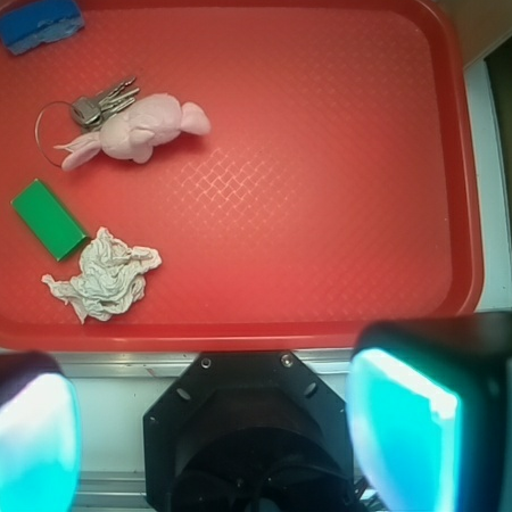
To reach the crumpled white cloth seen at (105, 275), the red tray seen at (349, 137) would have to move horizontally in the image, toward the left.
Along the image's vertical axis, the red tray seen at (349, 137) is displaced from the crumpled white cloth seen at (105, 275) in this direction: up.
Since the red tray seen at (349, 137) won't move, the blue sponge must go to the right in the image to meet it.
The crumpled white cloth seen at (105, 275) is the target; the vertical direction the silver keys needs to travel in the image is down.
